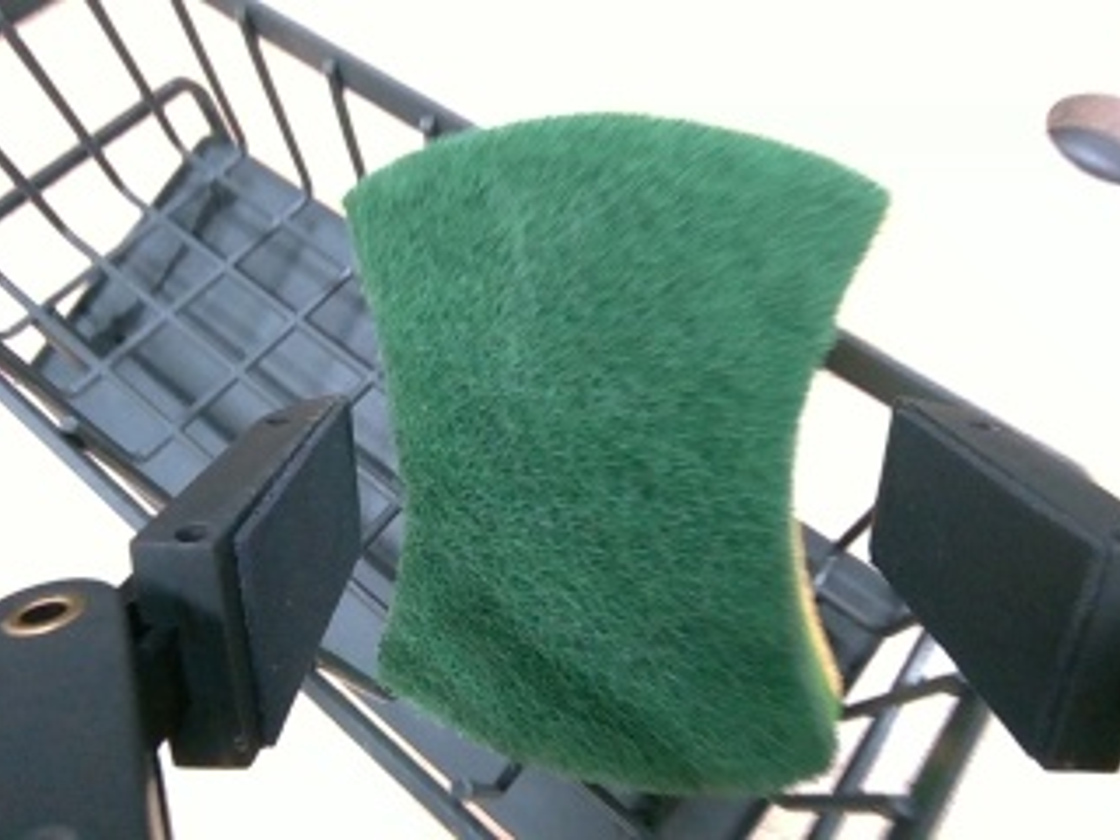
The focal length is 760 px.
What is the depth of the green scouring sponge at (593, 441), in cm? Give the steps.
Actual size ≈ 9.7 cm
Endpoints: (564, 772), (623, 117)
Size in pixels = √((623 − 564)² + (772 − 117)²) = 658 px
Distance from the camera = focal length × actual size / size in pixels = 760 × 9.7 / 658 = 11.2 cm
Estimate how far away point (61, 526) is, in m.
0.215
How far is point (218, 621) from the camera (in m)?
0.066
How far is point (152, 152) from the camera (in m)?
0.279
